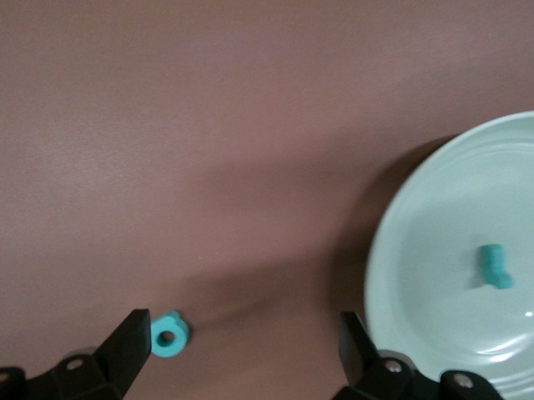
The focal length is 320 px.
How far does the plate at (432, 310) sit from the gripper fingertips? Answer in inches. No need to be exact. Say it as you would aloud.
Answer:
Five inches.
